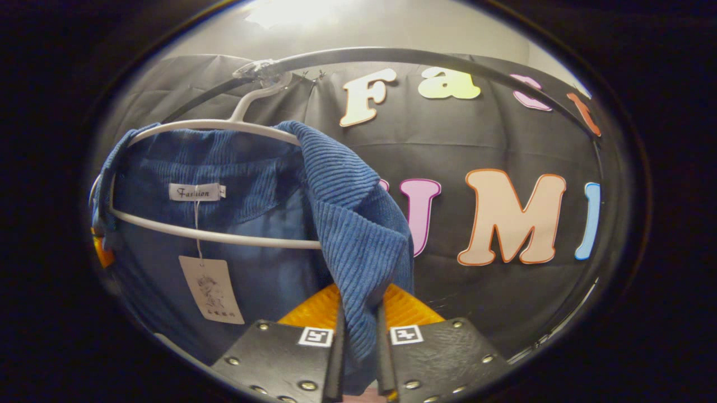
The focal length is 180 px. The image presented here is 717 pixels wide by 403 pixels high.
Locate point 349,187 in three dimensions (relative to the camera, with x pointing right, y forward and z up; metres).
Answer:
(-0.007, 0.115, 0.014)

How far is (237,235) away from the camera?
108 millimetres

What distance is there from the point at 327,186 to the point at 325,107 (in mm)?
853

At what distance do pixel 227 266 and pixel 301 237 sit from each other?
7.0 centimetres

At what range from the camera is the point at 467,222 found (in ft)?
1.384

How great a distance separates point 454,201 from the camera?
443 mm

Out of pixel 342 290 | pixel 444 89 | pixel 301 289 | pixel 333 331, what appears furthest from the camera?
pixel 444 89

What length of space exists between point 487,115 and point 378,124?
0.392m

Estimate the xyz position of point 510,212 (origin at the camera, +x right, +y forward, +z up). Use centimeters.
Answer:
(40.2, 35.0, -2.1)

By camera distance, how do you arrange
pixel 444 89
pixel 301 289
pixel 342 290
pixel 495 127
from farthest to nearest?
pixel 444 89 → pixel 495 127 → pixel 301 289 → pixel 342 290

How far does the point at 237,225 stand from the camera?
11.0 cm

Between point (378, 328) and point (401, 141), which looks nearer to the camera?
point (378, 328)

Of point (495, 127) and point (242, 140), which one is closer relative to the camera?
point (242, 140)

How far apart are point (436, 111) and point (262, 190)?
598 mm

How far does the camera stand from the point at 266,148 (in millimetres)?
119

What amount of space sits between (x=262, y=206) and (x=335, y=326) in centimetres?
10.6

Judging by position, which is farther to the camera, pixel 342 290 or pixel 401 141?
pixel 401 141

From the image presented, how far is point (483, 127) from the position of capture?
39.6cm

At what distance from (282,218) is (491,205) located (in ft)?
1.569

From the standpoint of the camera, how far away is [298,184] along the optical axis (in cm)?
13.5

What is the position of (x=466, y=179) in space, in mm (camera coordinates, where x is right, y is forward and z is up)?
(286, 413, 80)

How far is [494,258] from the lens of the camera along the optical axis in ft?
1.237

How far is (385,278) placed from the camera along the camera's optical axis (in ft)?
0.336
